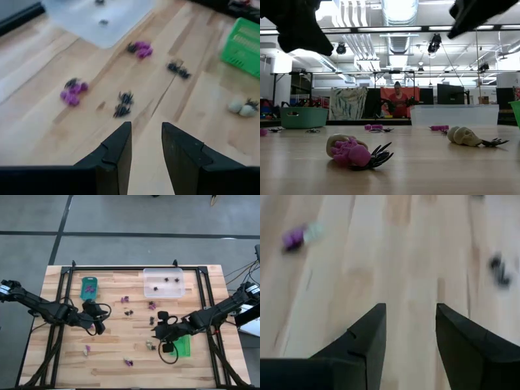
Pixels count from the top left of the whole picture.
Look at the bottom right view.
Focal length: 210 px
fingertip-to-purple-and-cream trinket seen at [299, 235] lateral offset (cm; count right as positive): -13.2
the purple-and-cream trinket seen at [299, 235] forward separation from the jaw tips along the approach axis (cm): 17.6
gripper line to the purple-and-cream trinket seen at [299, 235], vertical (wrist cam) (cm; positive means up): +1.3
